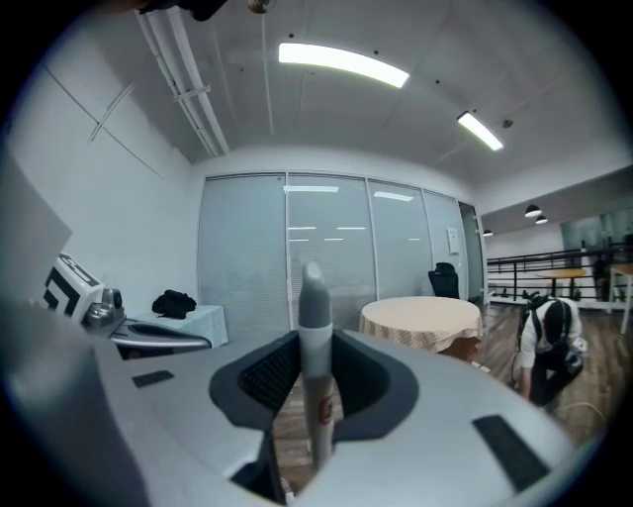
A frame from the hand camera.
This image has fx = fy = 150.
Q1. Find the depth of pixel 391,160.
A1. 2.09 m

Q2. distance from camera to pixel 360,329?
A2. 1.21 m

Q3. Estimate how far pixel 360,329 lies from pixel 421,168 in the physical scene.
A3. 2.94 m

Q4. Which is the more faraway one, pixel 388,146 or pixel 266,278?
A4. pixel 388,146

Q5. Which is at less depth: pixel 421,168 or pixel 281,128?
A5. pixel 281,128

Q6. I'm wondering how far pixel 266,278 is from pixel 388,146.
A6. 2.87 m

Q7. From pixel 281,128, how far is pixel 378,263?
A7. 2.42 m

